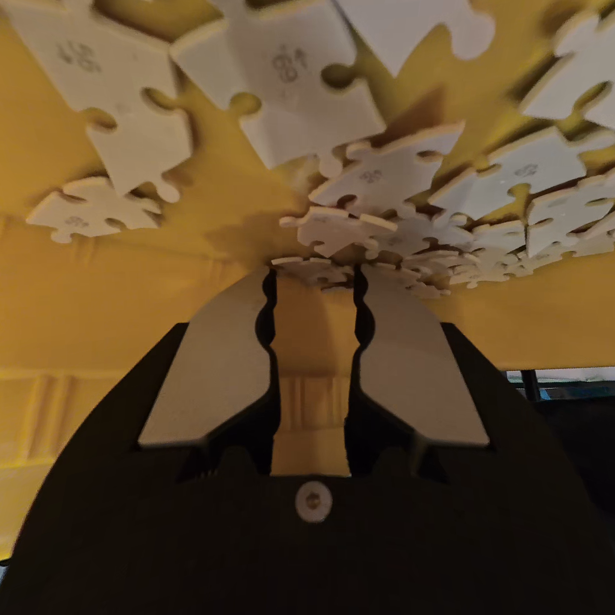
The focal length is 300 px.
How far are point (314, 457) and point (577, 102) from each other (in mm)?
157

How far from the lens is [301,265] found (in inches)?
5.18

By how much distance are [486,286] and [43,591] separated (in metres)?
0.184

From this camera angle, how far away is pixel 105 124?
0.208 feet

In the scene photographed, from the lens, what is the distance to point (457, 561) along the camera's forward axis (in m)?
0.044

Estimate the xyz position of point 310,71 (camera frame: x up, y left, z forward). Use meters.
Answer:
(0.039, -0.001, 0.048)

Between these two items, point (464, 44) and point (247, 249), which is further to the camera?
point (247, 249)

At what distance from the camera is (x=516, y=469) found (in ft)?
0.188

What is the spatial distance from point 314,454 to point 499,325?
11.6 cm

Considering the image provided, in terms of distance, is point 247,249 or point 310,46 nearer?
point 310,46

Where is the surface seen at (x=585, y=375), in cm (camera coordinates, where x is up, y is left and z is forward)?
(-37.3, -156.0, 165.1)

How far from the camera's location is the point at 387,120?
0.193ft

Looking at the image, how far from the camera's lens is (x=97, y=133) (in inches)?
2.48

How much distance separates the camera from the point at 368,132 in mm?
58

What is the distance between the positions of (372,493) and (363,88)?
69 millimetres

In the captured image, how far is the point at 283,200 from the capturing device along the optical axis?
87 mm

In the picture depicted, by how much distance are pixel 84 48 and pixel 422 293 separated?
0.167 m

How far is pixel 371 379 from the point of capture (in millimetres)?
75

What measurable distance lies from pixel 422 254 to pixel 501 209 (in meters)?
0.033

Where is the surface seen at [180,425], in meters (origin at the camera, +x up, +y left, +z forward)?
(-0.025, 0.027, 0.067)
